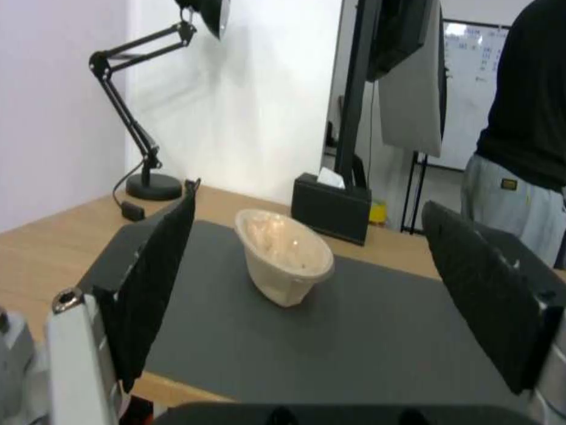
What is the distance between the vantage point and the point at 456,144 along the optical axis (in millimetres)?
2629

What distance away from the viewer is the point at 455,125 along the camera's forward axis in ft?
8.565

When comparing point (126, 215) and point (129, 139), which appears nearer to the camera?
point (126, 215)

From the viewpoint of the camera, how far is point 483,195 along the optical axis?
1.262 m

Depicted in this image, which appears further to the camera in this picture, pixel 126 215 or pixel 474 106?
pixel 474 106

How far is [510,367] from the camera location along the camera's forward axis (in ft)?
0.292

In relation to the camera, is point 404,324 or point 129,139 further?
point 129,139

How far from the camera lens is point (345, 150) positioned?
1011 millimetres

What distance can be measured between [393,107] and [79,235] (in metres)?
1.949

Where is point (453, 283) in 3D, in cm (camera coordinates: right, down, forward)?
(6.6, 2.0, 11.3)

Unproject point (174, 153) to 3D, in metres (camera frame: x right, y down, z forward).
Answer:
(-0.368, -0.149, 1.000)

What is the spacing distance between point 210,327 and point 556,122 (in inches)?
54.14

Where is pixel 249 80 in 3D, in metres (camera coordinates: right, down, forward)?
(-0.104, -0.308, 0.920)

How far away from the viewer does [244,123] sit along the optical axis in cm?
94.3

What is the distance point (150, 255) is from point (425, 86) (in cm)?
197.2

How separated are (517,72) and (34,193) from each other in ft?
5.539

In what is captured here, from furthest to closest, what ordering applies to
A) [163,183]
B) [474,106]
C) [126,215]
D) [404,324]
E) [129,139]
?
[474,106]
[129,139]
[163,183]
[126,215]
[404,324]

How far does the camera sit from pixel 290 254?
555 millimetres

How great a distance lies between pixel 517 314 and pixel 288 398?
0.931ft

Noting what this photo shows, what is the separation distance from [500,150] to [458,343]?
1045mm

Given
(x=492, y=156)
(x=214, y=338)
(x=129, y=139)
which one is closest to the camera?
(x=214, y=338)

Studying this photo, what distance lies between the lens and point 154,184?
80.8cm

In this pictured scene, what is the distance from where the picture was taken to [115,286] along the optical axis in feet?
0.274
